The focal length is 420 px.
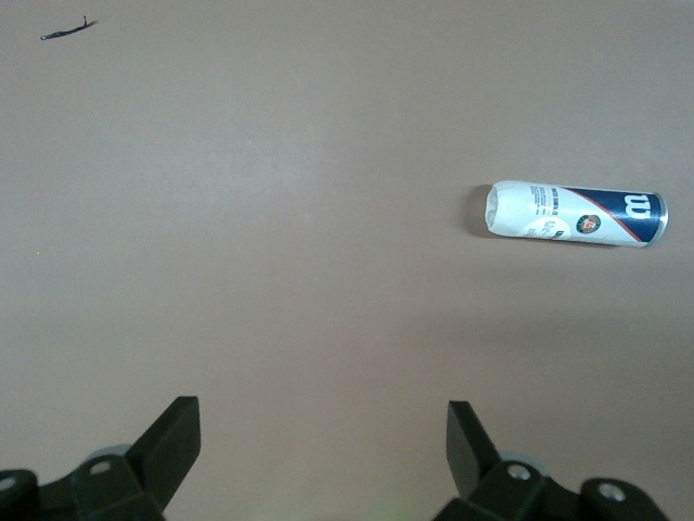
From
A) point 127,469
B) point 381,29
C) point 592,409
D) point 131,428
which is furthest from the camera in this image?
point 131,428

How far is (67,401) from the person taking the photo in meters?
0.689

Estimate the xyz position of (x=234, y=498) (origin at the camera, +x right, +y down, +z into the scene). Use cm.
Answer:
(-19.4, 39.1, 69.8)

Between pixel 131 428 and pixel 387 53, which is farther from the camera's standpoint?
pixel 131 428

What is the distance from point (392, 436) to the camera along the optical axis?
66.9cm

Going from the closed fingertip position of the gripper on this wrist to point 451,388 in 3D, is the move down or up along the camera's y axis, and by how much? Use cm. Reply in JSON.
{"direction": "down", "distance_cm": 12.9}

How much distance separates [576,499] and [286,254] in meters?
0.565

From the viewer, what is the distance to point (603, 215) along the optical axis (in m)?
0.538

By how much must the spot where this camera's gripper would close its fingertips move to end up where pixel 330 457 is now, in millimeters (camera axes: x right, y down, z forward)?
(-23, 250, 515)

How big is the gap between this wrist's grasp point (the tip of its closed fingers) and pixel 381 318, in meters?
0.485

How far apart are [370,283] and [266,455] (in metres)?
0.332

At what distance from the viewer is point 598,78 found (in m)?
0.586

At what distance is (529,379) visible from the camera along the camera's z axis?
2.120 ft

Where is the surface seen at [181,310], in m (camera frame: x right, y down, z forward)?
(-0.266, 0.072, 0.660)

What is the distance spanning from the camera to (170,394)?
0.679 metres

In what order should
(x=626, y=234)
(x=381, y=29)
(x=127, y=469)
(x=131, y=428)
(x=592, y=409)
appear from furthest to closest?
(x=131, y=428) → (x=592, y=409) → (x=381, y=29) → (x=626, y=234) → (x=127, y=469)

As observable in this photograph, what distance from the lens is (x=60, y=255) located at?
2.157 feet

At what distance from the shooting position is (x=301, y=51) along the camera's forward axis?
0.600 meters

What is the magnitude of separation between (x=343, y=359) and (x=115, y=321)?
0.369 meters

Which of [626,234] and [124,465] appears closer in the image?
[124,465]

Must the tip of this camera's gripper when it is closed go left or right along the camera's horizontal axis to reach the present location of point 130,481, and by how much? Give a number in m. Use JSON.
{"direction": "left", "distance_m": 0.042}

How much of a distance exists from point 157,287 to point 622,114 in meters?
0.735

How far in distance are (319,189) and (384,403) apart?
347 mm

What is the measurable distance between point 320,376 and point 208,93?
0.458 m

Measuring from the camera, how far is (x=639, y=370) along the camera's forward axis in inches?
25.04

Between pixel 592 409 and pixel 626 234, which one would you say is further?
pixel 592 409

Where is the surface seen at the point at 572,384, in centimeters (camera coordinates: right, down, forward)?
(34.2, 18.4, 64.4)
